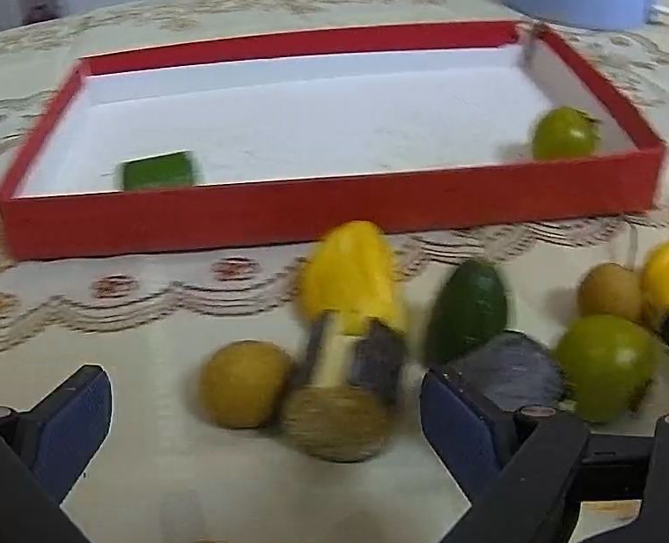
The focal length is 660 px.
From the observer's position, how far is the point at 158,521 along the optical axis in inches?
7.11

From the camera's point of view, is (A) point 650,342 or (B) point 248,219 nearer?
(A) point 650,342

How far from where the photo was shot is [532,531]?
72mm

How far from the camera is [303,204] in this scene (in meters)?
0.275

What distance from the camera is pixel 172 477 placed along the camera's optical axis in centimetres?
19.4

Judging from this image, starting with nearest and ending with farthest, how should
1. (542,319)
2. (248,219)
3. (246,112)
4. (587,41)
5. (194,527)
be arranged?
1. (194,527)
2. (542,319)
3. (248,219)
4. (246,112)
5. (587,41)

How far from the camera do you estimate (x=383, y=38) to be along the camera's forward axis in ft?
1.394

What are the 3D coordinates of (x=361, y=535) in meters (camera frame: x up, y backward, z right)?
(-0.075, -0.177, 0.009)

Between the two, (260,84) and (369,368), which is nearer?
(369,368)

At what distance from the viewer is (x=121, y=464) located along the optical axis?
7.77 inches

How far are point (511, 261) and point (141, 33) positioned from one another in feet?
1.359

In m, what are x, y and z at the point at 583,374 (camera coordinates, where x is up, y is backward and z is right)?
(-0.033, -0.194, 0.078)

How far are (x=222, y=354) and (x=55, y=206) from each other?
0.374 feet

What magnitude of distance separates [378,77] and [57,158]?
0.711ft

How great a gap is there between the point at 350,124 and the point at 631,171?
166 millimetres

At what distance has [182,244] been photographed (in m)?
0.282

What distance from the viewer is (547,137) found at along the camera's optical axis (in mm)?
314

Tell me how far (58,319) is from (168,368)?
0.188 feet

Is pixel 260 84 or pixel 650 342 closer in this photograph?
pixel 650 342

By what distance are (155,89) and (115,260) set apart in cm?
18.2

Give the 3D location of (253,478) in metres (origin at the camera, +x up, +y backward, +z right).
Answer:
(-0.063, -0.194, -0.024)

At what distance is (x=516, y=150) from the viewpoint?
35.1 centimetres

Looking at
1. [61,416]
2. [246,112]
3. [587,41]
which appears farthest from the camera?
[587,41]
